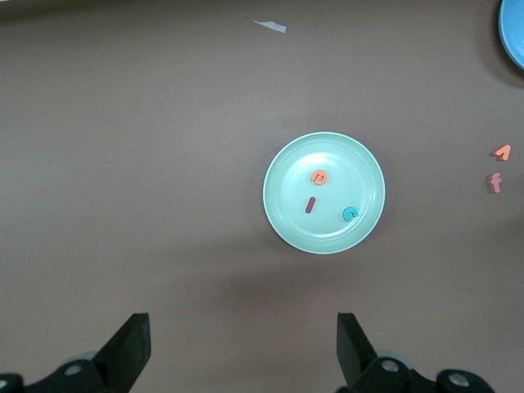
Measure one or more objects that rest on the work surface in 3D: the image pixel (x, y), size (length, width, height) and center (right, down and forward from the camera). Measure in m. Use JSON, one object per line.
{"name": "blue plate", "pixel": [323, 192], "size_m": [0.193, 0.193, 0.021], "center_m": [0.101, -0.005, 0.524]}

